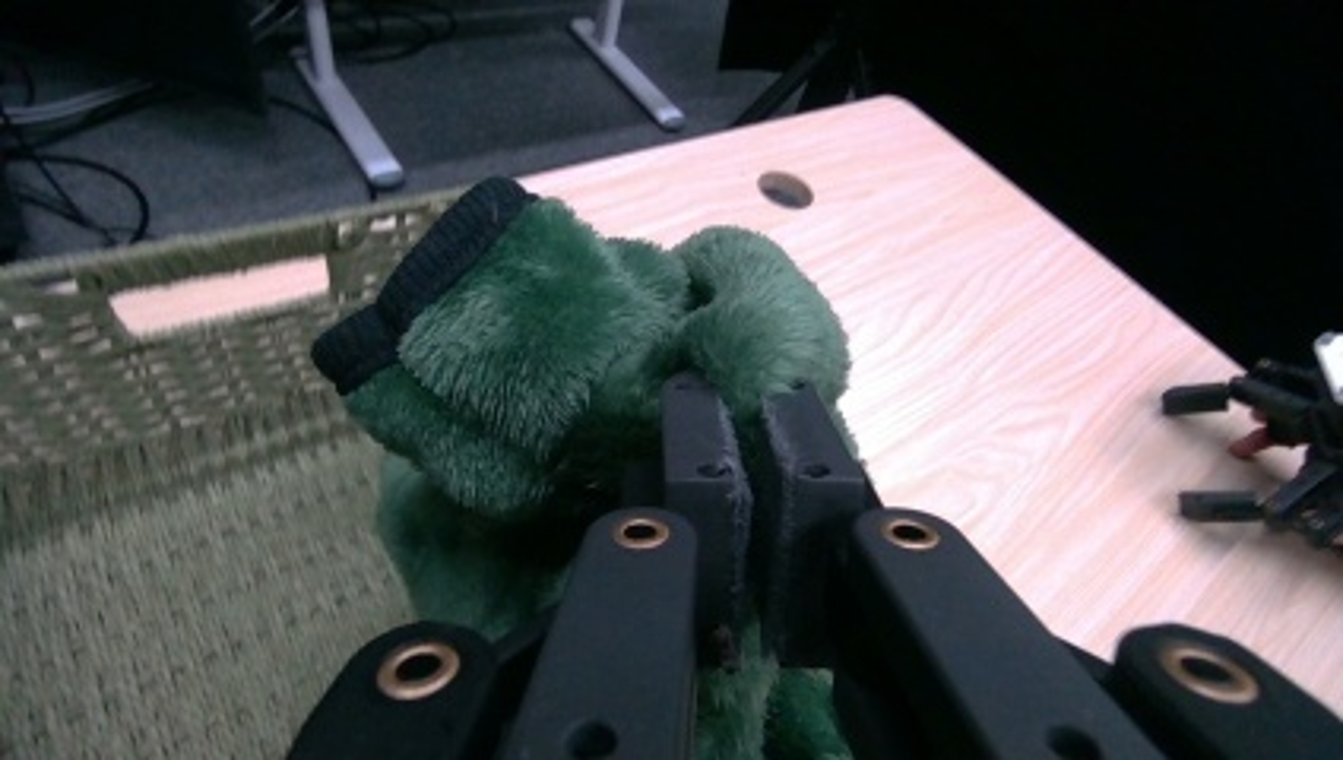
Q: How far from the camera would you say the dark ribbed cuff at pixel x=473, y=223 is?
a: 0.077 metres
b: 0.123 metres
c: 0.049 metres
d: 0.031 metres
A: b
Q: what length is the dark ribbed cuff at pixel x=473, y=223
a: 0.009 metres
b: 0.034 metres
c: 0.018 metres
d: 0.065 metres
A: b
